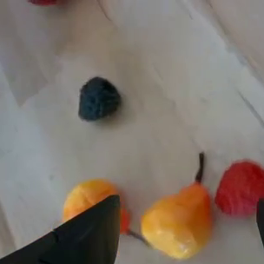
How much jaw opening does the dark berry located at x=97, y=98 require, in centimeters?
2.3 centimeters
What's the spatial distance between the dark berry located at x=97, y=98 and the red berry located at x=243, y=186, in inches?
3.6 inches
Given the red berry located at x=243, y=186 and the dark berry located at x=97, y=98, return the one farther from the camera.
The dark berry
